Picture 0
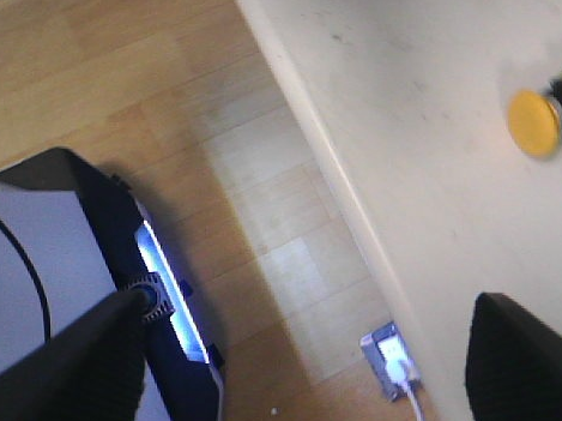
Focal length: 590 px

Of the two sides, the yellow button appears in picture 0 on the right.
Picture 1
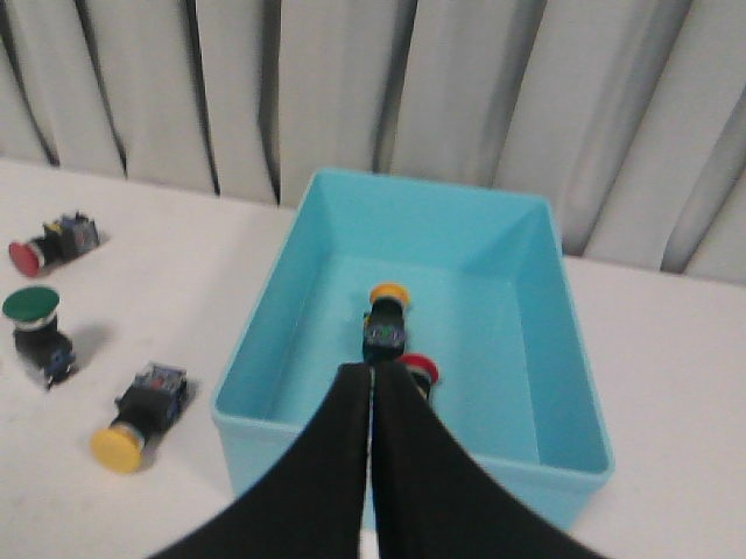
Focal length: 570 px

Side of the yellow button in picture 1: left.
